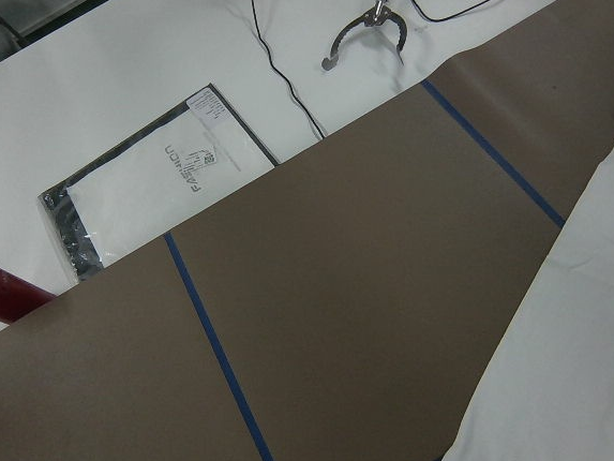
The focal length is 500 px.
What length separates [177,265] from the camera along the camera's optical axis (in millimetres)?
630

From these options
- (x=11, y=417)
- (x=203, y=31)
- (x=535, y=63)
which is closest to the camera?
(x=11, y=417)

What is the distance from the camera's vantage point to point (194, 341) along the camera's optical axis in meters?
0.579

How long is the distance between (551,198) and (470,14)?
44.1cm

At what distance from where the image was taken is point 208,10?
99.7 centimetres

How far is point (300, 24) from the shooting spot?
0.925m

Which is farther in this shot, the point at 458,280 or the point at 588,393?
the point at 458,280

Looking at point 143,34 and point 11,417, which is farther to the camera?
point 143,34

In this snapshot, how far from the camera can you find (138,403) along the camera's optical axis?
56.0 centimetres

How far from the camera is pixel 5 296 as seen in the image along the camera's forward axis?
667 mm

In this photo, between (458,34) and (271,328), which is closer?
(271,328)

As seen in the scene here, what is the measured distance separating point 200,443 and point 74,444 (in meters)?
0.149

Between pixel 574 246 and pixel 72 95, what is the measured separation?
35.56 inches

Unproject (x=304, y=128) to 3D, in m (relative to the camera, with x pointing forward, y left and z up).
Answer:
(0.813, 0.003, 0.167)

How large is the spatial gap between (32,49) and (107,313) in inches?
28.85

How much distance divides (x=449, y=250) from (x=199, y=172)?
1.445 feet

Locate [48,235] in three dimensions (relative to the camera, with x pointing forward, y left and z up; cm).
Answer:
(82.9, 42.4, -0.8)

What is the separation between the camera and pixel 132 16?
1041mm

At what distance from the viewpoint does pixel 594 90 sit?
61.1 centimetres

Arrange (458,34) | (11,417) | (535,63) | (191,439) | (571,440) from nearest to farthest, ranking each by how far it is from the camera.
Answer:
(571,440) < (191,439) < (11,417) < (535,63) < (458,34)

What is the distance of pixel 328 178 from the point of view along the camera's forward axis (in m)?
0.639

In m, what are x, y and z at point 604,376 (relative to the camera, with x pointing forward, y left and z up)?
(0.469, -0.286, -0.140)

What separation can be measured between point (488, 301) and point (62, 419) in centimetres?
49.2
